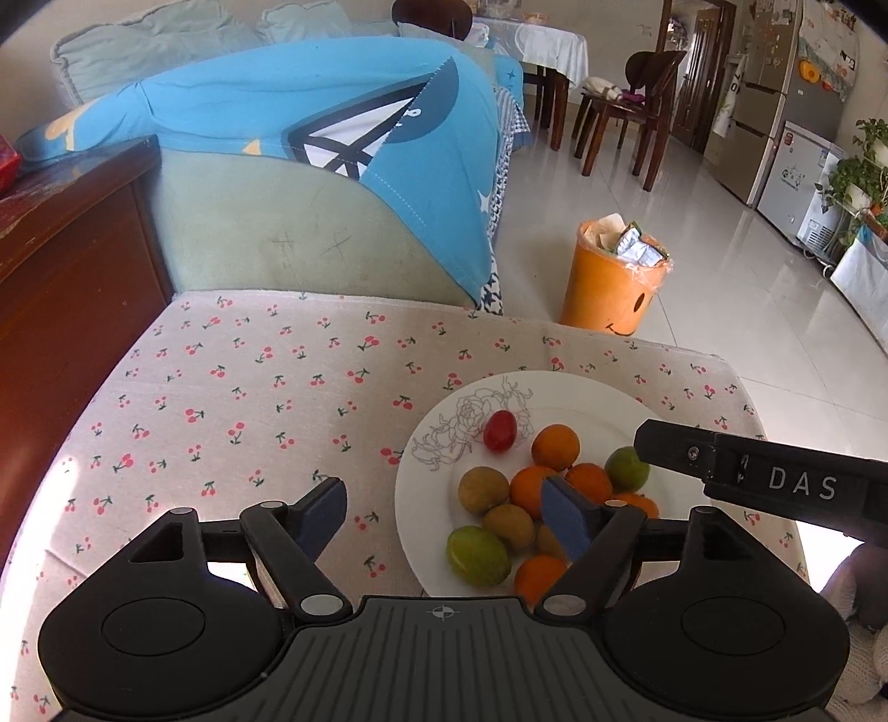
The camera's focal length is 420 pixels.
Input: Would a 0.04 m slot accommodate the red tomato @ (499, 430) widthwise?
A. Yes B. No
Output: A
Input: Ranking the blue garment @ (311, 116) and the orange smiley waste bin @ (610, 277) by distance from the camera, which comes out farther?
A. the orange smiley waste bin B. the blue garment
Output: A
Input: What's the range from the camera to the cloth @ (222, 400)?
A. 0.029 m B. 0.062 m C. 0.282 m D. 0.132 m
Output: C
Input: Depth estimate for the white plate @ (588, 397), please.
A. 0.300 m B. 0.105 m C. 0.178 m
Output: A
